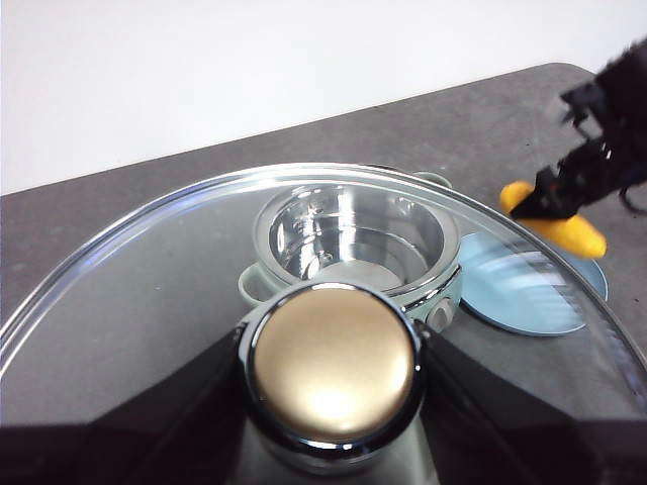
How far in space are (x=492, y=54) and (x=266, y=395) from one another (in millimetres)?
1167

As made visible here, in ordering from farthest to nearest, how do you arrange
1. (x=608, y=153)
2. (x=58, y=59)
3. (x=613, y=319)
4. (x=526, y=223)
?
(x=58, y=59) → (x=526, y=223) → (x=608, y=153) → (x=613, y=319)

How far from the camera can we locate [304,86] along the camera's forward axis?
951 millimetres

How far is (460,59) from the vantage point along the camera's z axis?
3.483 ft

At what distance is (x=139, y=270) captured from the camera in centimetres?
57.7

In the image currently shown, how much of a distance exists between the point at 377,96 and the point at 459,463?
3.349ft

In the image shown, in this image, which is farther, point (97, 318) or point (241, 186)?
point (97, 318)

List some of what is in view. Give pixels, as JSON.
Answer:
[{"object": "round glass lid", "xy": [153, 293]}]

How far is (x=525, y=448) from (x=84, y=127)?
91.4cm

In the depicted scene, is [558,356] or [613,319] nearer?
[613,319]

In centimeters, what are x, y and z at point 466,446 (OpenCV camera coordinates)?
(2.6, 3.9, 8.9)

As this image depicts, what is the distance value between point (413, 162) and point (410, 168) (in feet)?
0.07

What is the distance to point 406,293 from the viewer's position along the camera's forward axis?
0.42m

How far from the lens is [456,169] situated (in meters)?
0.83

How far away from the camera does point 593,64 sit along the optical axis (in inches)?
48.70

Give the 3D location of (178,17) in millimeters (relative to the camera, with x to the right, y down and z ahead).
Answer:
(-256, -379, 774)

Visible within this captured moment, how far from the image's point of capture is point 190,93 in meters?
0.86

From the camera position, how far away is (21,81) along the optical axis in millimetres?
731
